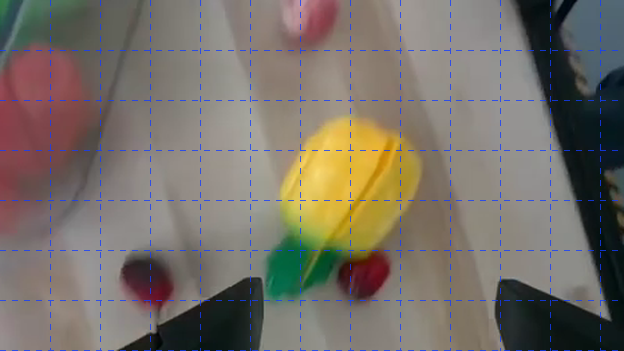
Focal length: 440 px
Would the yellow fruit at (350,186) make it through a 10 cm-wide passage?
yes

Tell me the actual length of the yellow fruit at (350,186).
7.4 cm

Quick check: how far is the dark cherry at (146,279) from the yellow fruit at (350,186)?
8.6 cm

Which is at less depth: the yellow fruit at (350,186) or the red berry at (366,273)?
the yellow fruit

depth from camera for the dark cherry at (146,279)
16.6 cm

